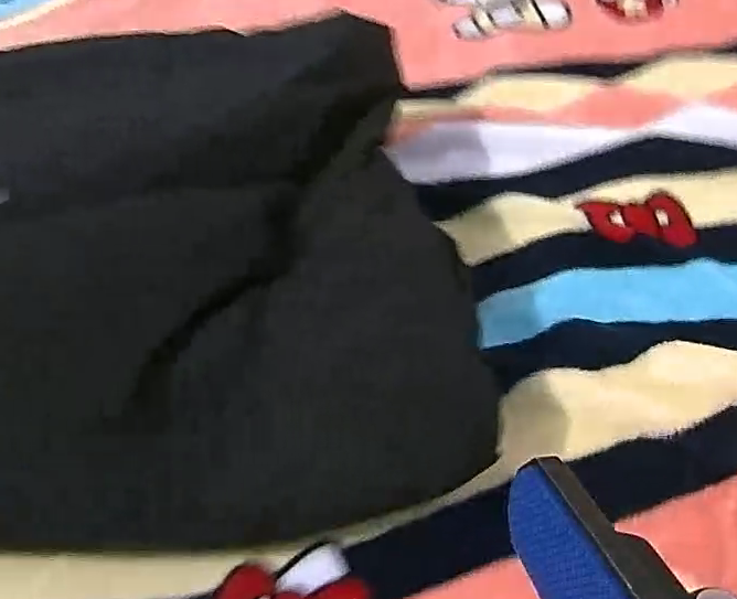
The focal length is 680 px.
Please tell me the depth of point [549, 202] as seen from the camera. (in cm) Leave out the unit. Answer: 41.6
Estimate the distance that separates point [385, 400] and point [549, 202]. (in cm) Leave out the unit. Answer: 22.5
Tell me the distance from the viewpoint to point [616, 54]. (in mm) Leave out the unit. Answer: 523
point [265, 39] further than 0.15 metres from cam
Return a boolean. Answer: true
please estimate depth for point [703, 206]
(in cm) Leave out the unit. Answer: 39.2
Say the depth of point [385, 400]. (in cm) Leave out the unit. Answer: 24.4
